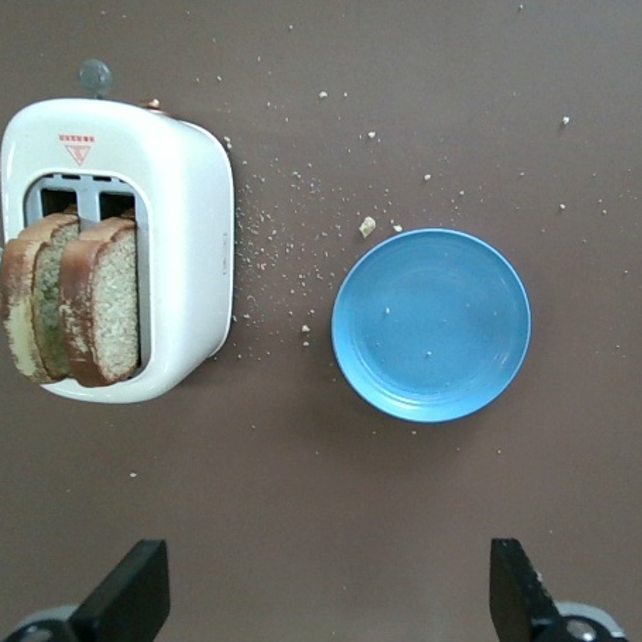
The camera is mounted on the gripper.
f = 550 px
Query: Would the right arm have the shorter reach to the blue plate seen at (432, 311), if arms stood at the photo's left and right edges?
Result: Yes
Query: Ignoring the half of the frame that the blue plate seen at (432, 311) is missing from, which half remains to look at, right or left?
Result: Right
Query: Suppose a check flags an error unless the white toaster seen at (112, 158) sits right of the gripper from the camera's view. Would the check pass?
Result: No
